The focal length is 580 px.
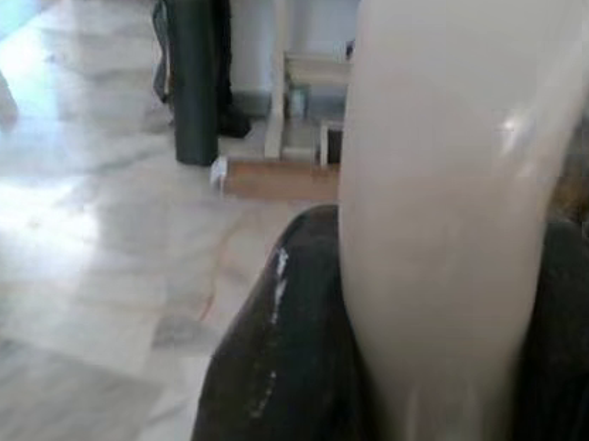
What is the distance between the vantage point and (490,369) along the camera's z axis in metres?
0.06

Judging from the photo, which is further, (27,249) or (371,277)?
(27,249)

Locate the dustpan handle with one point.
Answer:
[469, 160]

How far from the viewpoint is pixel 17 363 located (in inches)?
41.46

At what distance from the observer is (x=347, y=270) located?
0.06 meters

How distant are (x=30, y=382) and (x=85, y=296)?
22.8 centimetres

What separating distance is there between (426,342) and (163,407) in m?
1.00

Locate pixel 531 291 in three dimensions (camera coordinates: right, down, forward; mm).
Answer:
(26, 8, 60)

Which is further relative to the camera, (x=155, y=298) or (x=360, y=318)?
(x=155, y=298)

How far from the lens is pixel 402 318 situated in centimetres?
5.9

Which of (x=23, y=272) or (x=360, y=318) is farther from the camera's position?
(x=23, y=272)

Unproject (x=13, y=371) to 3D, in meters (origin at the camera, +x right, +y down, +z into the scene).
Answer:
(-0.480, 0.261, 1.040)

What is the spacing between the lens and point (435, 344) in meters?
0.06

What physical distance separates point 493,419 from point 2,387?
110.3 cm

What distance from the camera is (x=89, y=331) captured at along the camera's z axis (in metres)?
1.13

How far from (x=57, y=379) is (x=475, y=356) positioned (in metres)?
1.09

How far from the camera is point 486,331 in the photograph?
58 mm

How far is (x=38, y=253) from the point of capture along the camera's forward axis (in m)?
1.32
